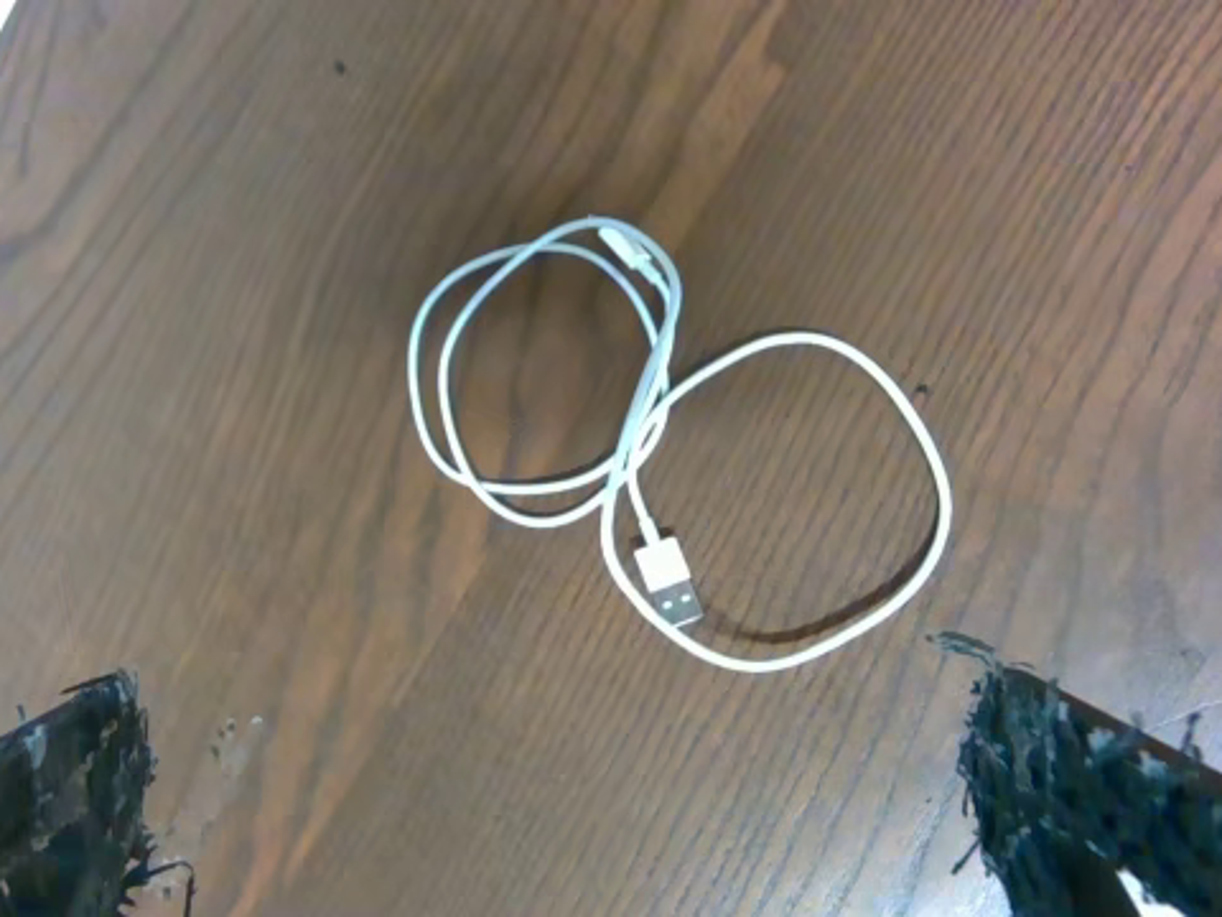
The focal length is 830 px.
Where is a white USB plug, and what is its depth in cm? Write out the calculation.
Position in the image: (663, 569)
Opposite edges: (654, 544), (684, 626)
Span in pixels = sqrt((684 - 654)^2 + (626 - 544)^2) = 87 px
Actual span: about 2.6 cm
Distance from the camera = focal length * actual span / span in pixels = 830 * 2.6 / 87 = 24.8 cm
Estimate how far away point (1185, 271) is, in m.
0.220
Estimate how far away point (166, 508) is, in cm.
32.8
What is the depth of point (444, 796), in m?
0.275
